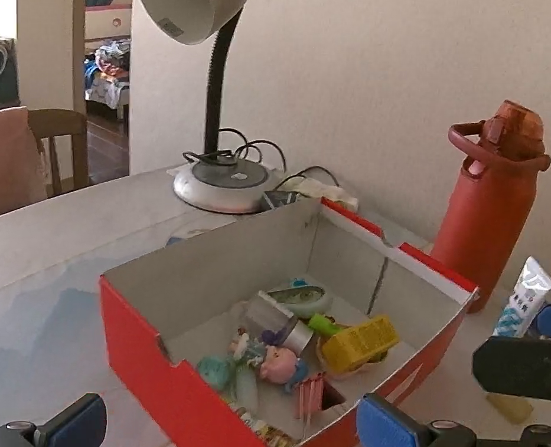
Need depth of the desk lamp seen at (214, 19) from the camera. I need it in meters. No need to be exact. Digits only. 0.44
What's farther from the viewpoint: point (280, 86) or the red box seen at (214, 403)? point (280, 86)
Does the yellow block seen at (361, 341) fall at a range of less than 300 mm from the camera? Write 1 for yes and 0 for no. 0
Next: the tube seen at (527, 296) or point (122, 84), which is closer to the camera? tube seen at (527, 296)
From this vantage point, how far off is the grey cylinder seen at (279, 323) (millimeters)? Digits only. 400
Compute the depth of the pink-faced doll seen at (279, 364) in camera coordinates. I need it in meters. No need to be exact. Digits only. 0.37
